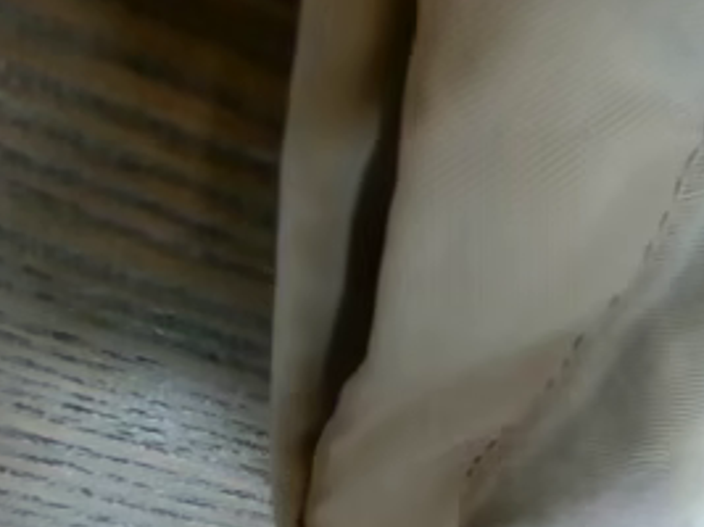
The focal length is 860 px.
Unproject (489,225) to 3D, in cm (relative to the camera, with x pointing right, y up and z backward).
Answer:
(1.1, 0.3, -6.6)

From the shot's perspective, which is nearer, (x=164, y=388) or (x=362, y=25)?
(x=362, y=25)

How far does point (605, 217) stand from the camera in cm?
6.8

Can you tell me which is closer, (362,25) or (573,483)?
(362,25)

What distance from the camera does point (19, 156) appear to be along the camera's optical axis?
0.220 ft

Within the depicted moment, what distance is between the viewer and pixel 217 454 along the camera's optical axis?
0.282 ft

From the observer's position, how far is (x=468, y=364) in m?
0.074

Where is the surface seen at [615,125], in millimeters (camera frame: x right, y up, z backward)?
(20, 10, -63)

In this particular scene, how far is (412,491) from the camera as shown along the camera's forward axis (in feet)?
0.265

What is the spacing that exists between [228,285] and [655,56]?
3.9 centimetres

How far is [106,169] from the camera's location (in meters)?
0.068

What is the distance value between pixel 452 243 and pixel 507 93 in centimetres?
1.3

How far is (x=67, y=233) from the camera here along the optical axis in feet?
0.234

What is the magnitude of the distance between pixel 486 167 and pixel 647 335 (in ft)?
0.081

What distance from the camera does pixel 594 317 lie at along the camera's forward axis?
75mm

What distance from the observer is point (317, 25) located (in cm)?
6.0

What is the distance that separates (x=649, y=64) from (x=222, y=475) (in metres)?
0.057

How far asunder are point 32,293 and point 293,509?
0.031 m

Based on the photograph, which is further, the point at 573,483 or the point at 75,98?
the point at 573,483

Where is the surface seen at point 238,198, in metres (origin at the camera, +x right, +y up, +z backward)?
(-0.009, 0.005, -0.069)
